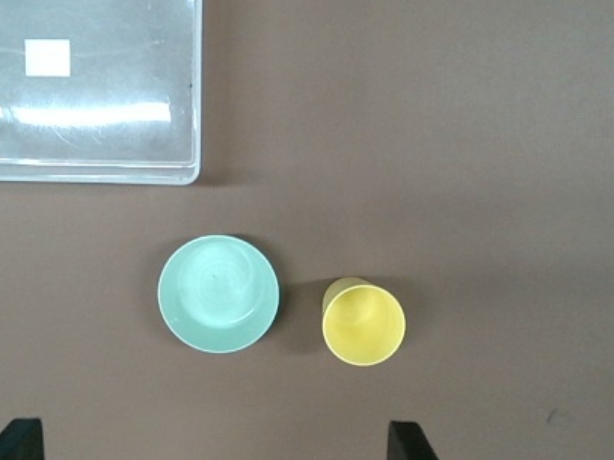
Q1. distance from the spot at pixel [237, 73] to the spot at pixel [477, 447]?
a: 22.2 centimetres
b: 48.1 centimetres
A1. b: 48.1 centimetres

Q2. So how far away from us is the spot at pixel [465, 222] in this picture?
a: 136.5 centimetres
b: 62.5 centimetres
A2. b: 62.5 centimetres

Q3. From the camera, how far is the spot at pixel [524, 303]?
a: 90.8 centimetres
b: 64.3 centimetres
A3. b: 64.3 centimetres

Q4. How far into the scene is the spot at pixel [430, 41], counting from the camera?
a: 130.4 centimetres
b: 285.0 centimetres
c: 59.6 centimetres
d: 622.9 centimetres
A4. c: 59.6 centimetres

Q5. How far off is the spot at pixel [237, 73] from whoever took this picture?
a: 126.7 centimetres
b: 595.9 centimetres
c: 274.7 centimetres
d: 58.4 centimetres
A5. d: 58.4 centimetres

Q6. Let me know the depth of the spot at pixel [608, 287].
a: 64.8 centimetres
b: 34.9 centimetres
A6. a: 64.8 centimetres

